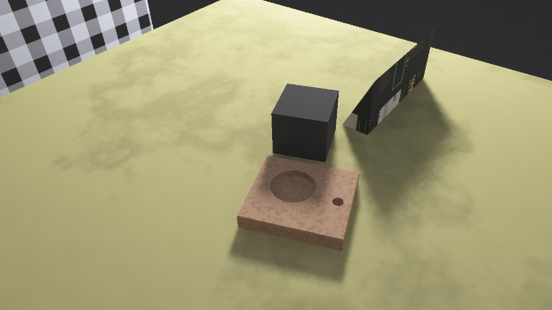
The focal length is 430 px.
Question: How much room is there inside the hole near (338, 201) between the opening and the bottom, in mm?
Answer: ~4 millimeters

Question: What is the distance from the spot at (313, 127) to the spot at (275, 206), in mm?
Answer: ~64 millimeters

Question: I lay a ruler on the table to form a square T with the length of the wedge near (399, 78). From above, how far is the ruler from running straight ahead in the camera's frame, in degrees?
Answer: ~52 degrees

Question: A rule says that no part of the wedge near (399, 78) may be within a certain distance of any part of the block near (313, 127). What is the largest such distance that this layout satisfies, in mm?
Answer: ~9 millimeters

